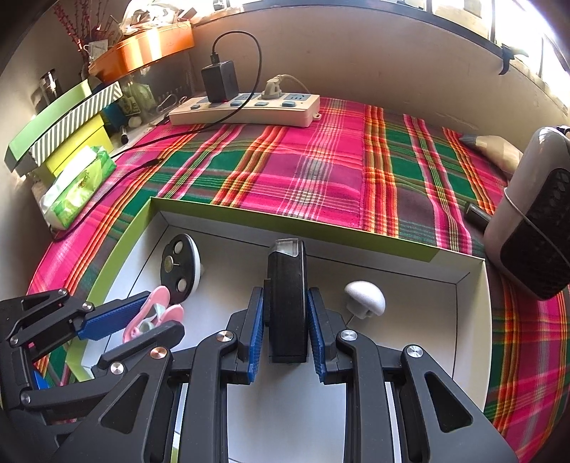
> Determine whether the surface at (336, 87) is positioned at a distance of less than 7 inches from the camera. Return JSON.
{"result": false}
> Would the surface at (113, 254) be more than 2 inches from the camera in this shot? Return JSON.
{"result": true}
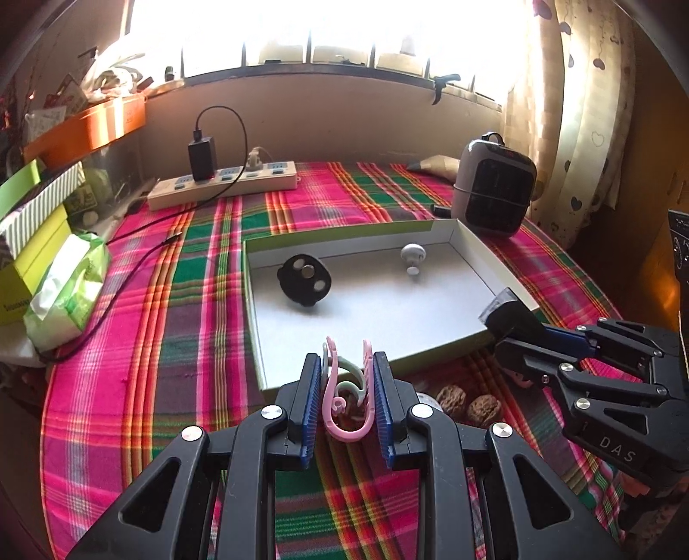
> Determine whether the surface at (396, 376) is positioned at a distance of less than 3 inches from the camera. Return JSON.
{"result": false}
> Would the surface at (173, 361) be more than 15 inches from the camera in this shot? Return JSON.
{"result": false}
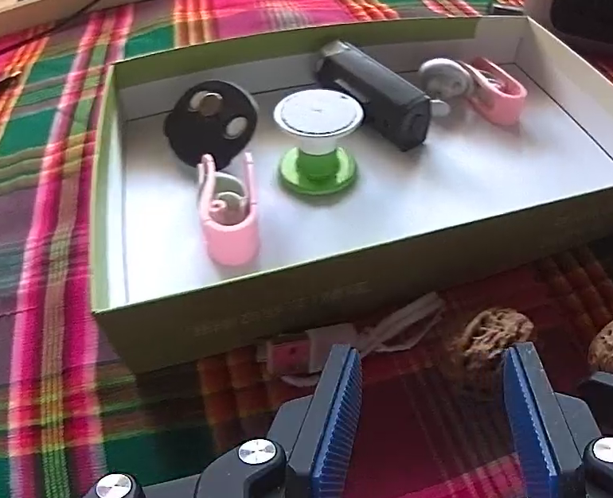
> Determine whether the surface at (327, 385) is positioned at a distance of less than 6.8 inches from the camera. Return JSON.
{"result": true}
> Would the surface at (15, 142) be more than 20 inches from the camera in this shot? Return JSON.
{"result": false}
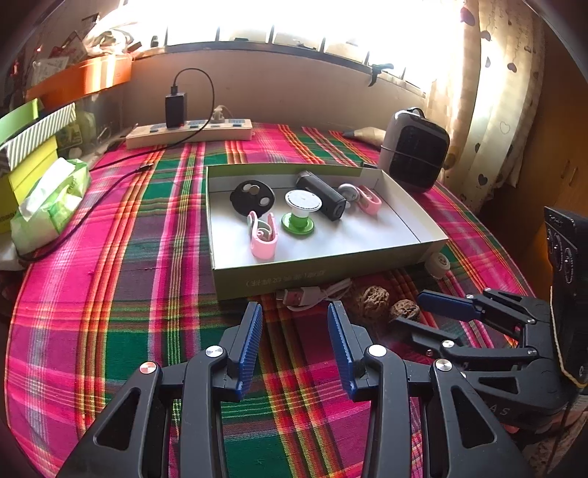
> Determine whether the surface at (304, 391) is positioned at a distance of less than 3 inches from the camera. Return JSON.
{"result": false}
> Would the surface at (189, 286) be more than 3.5 inches from the camera in this shot? Return JSON.
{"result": true}
